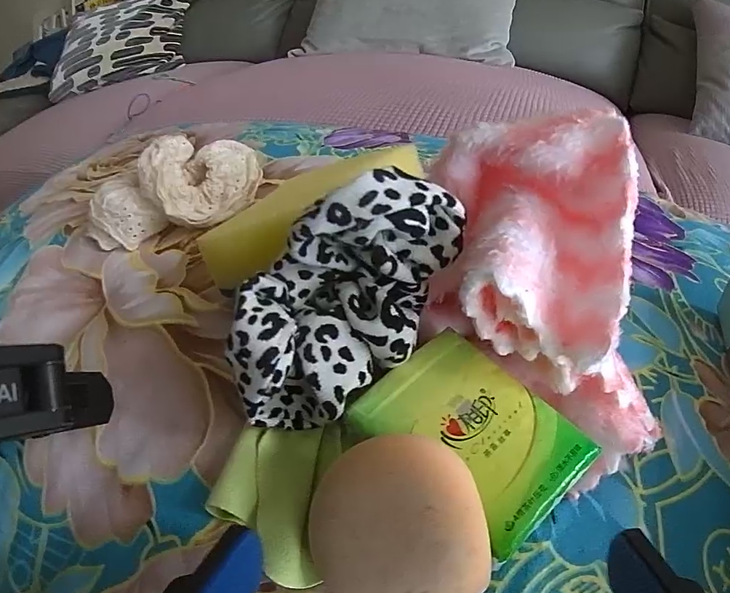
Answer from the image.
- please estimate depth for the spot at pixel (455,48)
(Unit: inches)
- 26.8 in
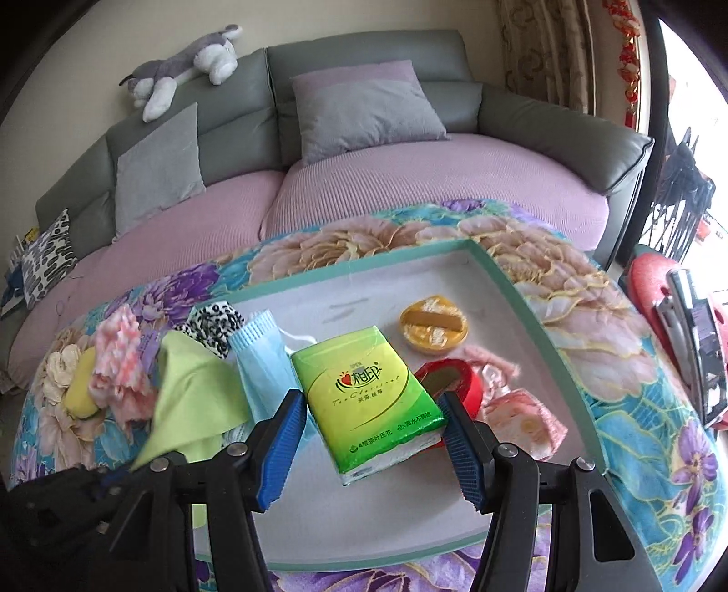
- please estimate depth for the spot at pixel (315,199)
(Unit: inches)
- 18.2 in
